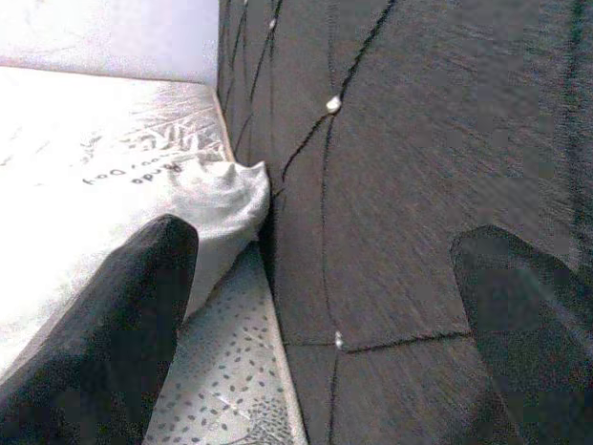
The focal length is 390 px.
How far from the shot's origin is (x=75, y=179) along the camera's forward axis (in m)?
0.48

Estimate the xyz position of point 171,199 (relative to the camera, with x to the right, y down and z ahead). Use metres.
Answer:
(-0.152, -0.028, 0.473)

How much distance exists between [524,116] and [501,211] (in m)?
0.04

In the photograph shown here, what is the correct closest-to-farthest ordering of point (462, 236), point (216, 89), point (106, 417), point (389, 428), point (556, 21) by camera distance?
1. point (106, 417)
2. point (462, 236)
3. point (556, 21)
4. point (389, 428)
5. point (216, 89)

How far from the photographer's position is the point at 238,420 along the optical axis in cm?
41.4

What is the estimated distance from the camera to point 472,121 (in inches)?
6.80

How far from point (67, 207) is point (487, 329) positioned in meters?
0.45

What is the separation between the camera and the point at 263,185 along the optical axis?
22.39 inches

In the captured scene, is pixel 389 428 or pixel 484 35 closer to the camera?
pixel 484 35

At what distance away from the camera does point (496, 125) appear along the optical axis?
15.9 centimetres

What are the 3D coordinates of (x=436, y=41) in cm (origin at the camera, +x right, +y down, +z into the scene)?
(7.1, -9.1, 19.7)

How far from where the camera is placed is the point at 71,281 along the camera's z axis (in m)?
0.35

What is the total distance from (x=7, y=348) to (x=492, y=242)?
13.48 inches

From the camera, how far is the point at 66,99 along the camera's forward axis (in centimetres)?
101.2

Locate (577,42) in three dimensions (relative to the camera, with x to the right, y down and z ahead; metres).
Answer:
(0.091, -0.059, 0.128)

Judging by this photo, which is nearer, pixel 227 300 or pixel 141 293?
pixel 141 293

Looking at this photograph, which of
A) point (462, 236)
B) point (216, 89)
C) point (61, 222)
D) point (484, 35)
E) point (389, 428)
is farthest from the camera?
point (216, 89)

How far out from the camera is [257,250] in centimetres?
62.5

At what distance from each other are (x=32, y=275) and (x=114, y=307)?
350 mm

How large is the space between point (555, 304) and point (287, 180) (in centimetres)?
42.1

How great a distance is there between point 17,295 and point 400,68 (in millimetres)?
346

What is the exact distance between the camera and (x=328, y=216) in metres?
0.35

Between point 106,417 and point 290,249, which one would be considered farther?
point 290,249
